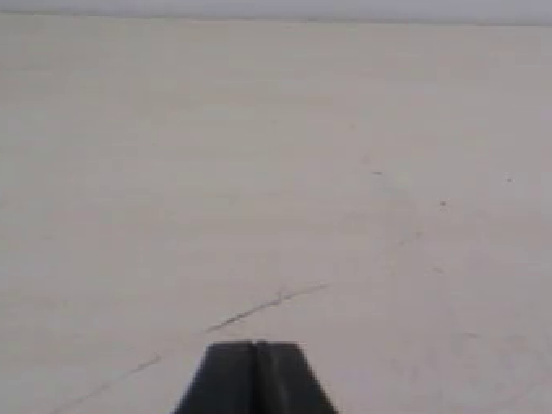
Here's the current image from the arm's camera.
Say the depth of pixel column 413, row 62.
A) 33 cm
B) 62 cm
B
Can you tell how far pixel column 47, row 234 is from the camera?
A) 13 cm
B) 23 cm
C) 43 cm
C
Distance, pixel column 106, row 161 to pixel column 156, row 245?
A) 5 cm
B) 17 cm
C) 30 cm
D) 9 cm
D
